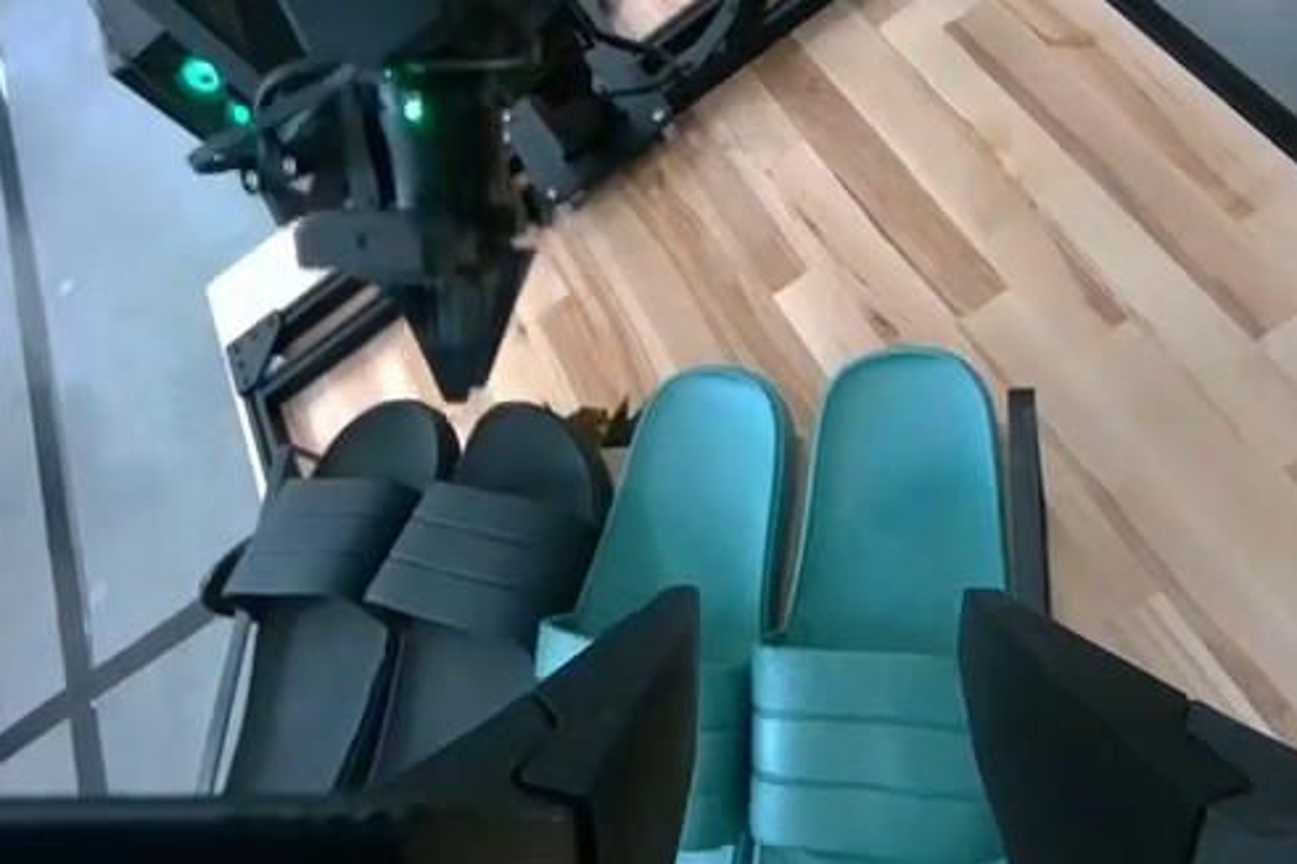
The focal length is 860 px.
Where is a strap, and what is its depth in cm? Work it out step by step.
Position in the image: (865, 778)
Edges: (876, 859), (880, 653)
Span in pixels = sqrt((880 - 876)^2 + (859 - 653)^2) = 206 px
Physical span: about 7.5 cm
Depth = focal length * physical span / span in pixels = 860 * 7.5 / 206 = 31.3 cm
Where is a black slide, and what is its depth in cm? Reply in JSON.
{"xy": [490, 556], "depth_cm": 39.6}
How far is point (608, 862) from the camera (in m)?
0.06
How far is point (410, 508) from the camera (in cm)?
42.6
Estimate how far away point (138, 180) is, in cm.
245.9
